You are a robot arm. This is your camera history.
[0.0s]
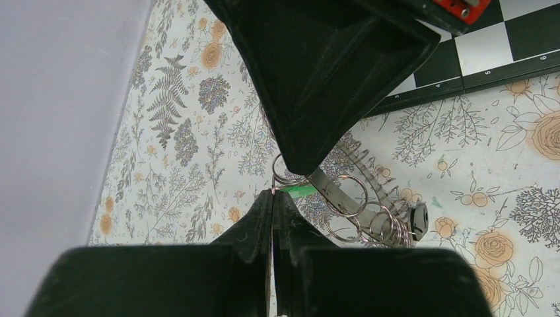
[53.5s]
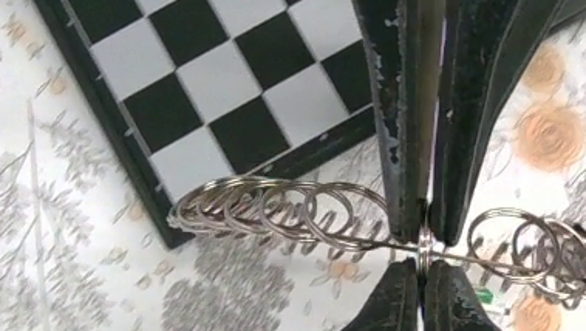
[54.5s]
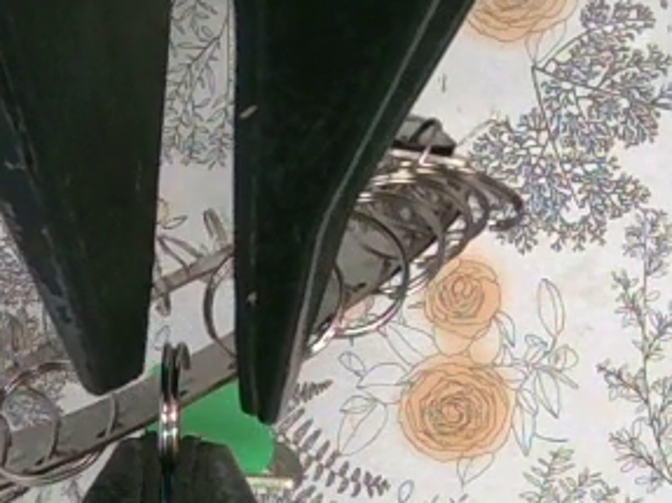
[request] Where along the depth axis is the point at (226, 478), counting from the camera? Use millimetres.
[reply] Roughly 118 millimetres.
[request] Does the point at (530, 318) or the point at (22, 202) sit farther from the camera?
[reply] The point at (530, 318).
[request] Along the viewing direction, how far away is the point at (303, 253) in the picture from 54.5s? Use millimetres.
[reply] Roughly 108 millimetres.
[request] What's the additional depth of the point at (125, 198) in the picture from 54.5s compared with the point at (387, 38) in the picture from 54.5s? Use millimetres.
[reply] Roughly 40 millimetres.
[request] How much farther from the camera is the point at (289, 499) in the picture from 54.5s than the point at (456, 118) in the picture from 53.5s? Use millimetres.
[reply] 256 millimetres.
